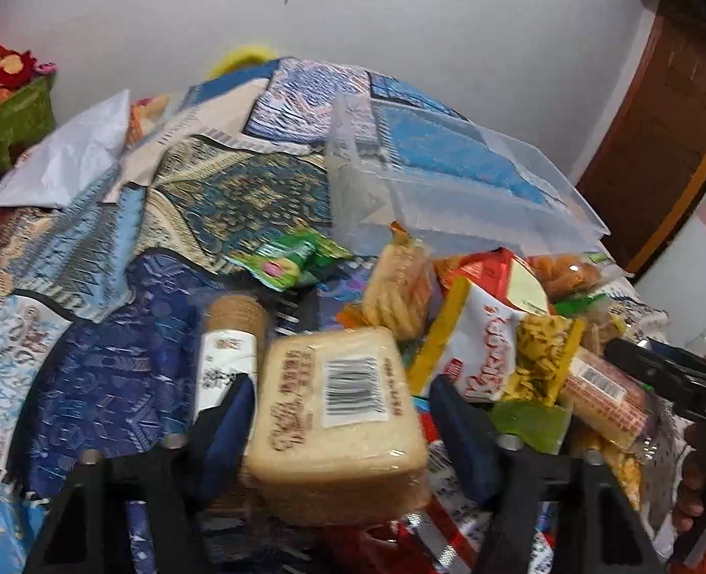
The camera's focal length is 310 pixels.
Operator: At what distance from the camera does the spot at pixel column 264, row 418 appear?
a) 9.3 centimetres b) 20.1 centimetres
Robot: a) 9.3 centimetres
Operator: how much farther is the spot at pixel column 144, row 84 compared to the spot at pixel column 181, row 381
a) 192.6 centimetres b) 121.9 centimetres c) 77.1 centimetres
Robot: c) 77.1 centimetres
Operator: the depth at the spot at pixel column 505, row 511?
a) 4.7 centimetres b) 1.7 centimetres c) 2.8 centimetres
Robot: a) 4.7 centimetres
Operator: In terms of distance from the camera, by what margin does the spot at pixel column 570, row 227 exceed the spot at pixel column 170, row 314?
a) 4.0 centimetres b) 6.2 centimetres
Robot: b) 6.2 centimetres
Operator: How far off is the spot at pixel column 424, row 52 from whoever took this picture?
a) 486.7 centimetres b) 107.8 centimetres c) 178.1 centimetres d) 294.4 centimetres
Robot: b) 107.8 centimetres
